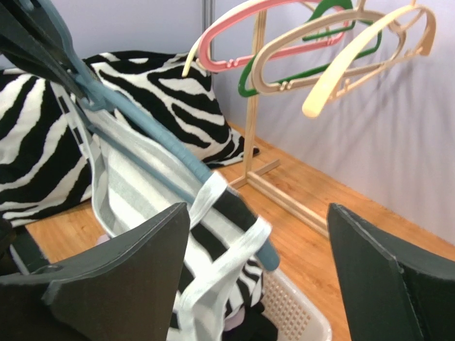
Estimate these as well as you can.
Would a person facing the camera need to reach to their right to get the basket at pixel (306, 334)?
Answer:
No
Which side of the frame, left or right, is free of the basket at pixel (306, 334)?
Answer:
Left
